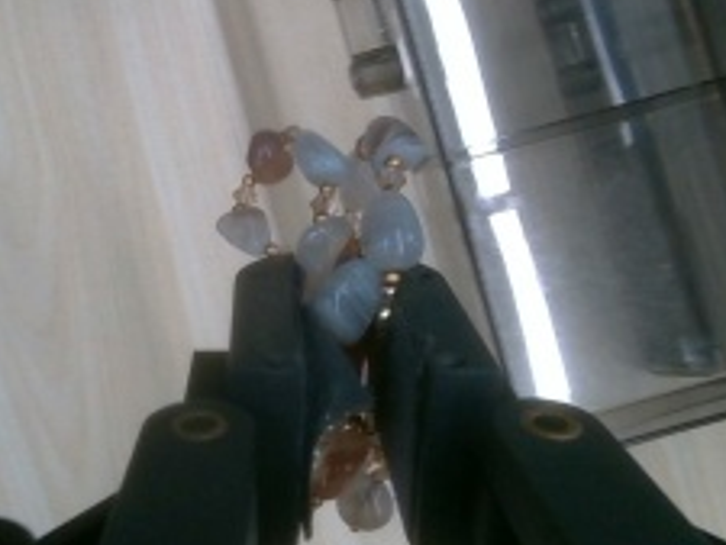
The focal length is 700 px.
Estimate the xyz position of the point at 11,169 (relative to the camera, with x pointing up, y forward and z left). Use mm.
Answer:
(35, 222, 118)

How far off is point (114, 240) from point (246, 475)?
183 mm

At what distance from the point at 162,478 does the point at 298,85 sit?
20.1 cm

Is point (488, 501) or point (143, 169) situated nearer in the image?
point (488, 501)

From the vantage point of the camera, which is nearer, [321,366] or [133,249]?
[321,366]

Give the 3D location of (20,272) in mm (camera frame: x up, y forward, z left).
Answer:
(0, 221, 114)

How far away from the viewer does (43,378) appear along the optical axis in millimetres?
222

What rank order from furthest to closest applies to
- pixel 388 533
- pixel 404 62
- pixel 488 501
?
1. pixel 388 533
2. pixel 404 62
3. pixel 488 501

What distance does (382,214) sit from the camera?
90mm

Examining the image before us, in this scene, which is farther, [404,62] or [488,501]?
[404,62]

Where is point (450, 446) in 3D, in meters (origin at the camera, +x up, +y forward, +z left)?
(-0.019, 0.078, -0.009)

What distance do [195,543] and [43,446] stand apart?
19.5 cm

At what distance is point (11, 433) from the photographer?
219 mm

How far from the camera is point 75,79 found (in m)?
0.227

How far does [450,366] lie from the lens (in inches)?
3.01

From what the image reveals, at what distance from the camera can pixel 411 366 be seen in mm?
79

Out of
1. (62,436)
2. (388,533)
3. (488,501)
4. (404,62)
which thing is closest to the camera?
(488,501)

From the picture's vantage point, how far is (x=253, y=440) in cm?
6.8

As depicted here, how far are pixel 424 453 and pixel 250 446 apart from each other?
0.068 ft

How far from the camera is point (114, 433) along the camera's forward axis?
226mm

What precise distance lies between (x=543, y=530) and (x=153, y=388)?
0.621 feet

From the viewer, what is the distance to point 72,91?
8.93 inches

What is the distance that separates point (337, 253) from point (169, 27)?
17.8 centimetres
